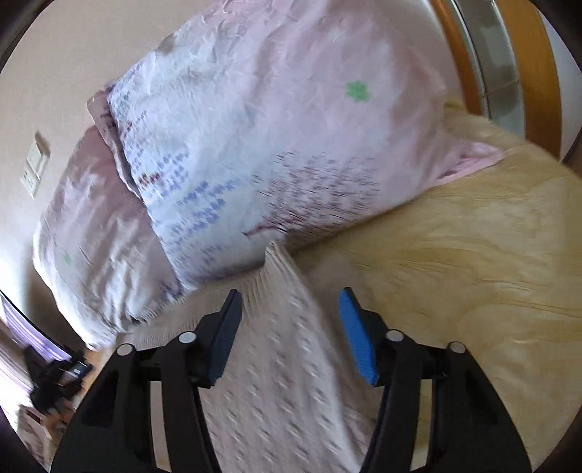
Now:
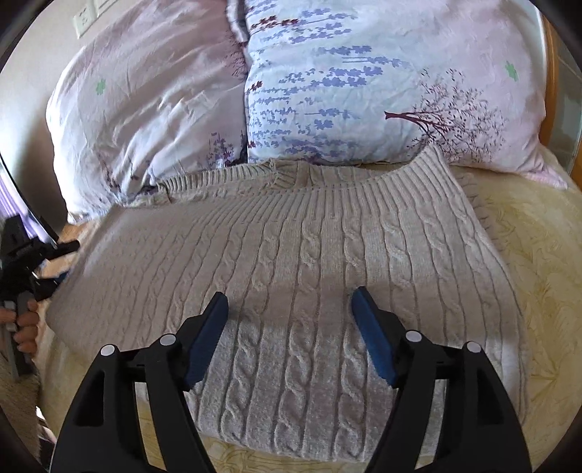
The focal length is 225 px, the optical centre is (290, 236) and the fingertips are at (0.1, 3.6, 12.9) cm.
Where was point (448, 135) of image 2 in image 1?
[308, 221]
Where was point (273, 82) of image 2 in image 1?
[168, 235]
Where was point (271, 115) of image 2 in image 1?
[178, 263]
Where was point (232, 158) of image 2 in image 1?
[175, 292]
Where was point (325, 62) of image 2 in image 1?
[186, 211]
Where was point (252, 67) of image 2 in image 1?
[152, 224]
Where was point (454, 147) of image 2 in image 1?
[323, 225]
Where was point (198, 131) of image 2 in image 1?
[145, 280]
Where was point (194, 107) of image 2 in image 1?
[134, 263]
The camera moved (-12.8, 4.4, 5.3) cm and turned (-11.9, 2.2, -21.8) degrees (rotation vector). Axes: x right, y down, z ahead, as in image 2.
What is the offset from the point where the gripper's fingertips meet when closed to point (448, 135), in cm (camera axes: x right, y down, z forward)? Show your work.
Match in image 1: (308, 221)
Lens distortion: too large to triangulate
Depth ≈ 15.7 cm
Right of the camera ≈ 14.9 cm
Down from the camera ≈ -9.6 cm
From the fingertips = (right, down, depth) − fingertips = (14.9, -9.6, 15.7) − (0.1, 3.6, 12.9) = (14.8, -13.2, 2.8) cm
Between the fingers? no
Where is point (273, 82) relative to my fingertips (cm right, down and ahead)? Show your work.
Match in image 1: (168, 235)
Lens distortion: too large to triangulate
Depth ≈ 18.6 cm
Right of the camera ≈ -1.7 cm
Down from the camera ≈ -15.4 cm
From the fingertips = (right, down, depth) − fingertips = (-1.7, -15.4, 18.6) − (0.1, 3.6, 12.9) = (-1.8, -19.0, 5.7) cm
Between the fingers? no
